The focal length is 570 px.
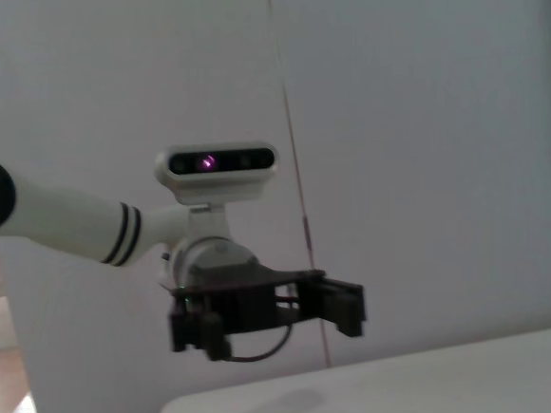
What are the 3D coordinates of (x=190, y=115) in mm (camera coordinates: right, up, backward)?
(-110, 118, -746)

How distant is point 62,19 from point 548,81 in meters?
0.63

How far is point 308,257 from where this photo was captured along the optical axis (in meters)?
0.77

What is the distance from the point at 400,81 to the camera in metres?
0.76

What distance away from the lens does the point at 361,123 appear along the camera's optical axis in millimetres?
765

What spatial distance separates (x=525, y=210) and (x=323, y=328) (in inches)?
12.58

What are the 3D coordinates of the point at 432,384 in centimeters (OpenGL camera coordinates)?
(18.9, -21.4, -69.6)

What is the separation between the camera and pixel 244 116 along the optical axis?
0.75 m

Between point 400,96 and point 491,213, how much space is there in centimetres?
20.2

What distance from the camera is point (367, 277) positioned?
0.78 m

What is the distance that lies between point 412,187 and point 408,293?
14.6 centimetres

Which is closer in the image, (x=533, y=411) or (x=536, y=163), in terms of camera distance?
(x=533, y=411)

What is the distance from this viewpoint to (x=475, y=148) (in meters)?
0.77

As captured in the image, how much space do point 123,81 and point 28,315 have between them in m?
0.33

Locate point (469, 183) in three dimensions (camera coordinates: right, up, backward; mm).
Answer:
(262, 31, -778)

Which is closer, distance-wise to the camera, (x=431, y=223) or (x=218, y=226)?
(x=218, y=226)

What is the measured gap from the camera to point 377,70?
2.489 feet

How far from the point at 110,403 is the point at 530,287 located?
0.59 m

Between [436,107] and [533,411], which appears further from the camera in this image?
[436,107]

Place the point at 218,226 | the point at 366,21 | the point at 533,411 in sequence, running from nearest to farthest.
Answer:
the point at 218,226 → the point at 533,411 → the point at 366,21

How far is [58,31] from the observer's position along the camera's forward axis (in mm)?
722

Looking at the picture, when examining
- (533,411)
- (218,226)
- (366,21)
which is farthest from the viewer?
(366,21)

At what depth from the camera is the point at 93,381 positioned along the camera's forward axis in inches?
30.10
